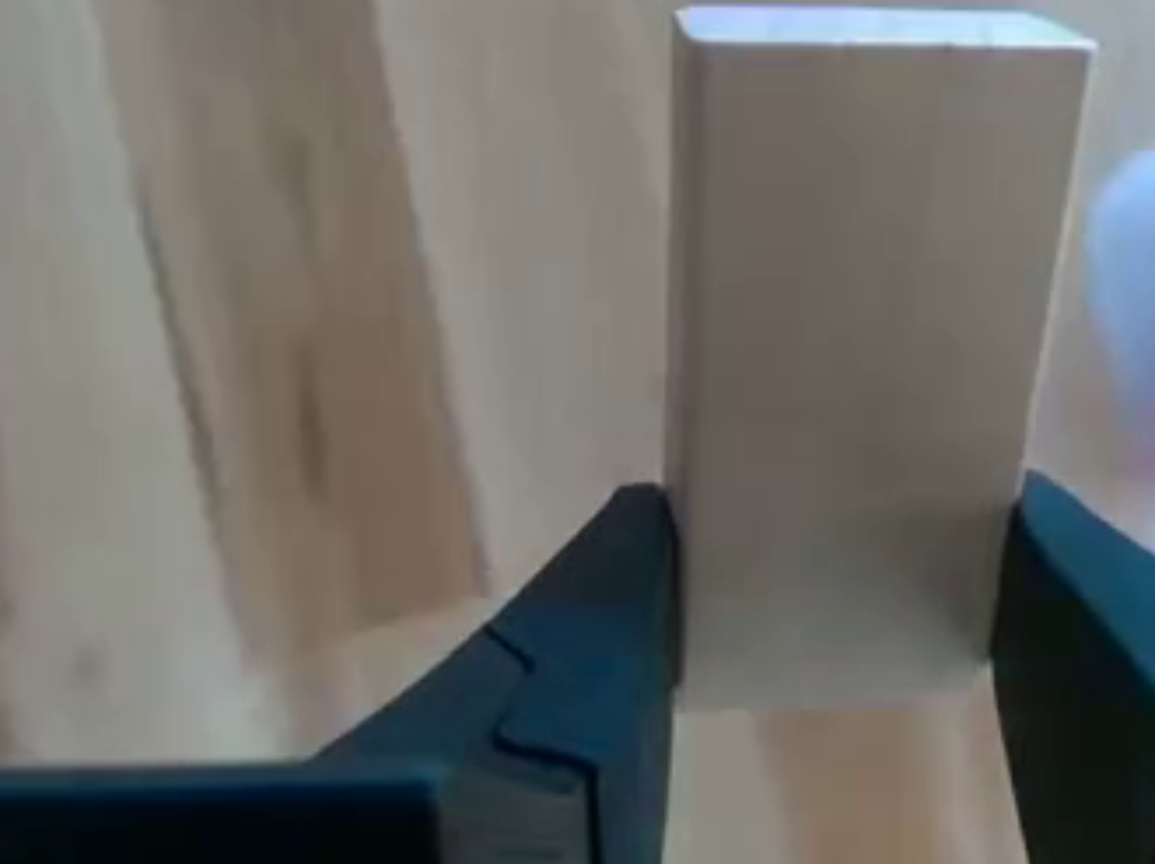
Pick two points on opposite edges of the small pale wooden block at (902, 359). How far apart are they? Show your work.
Physical size ≈ 3.4 cm
Edges: (672, 354), (1036, 363)
Size in pixels = √((1036 - 672)² + (363 - 354)²) = 364 px
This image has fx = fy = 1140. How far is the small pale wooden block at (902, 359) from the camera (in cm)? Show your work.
Depth = focal length · physical size / size in pixels = 1140 · 3.4 / 364 = 10.6 cm
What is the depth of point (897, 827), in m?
0.234
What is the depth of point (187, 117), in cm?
19.3
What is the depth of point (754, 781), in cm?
22.4
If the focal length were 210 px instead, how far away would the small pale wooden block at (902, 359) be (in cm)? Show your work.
Depth = focal length · physical size / size in pixels = 210 · 3.4 / 364 = 2.0 cm
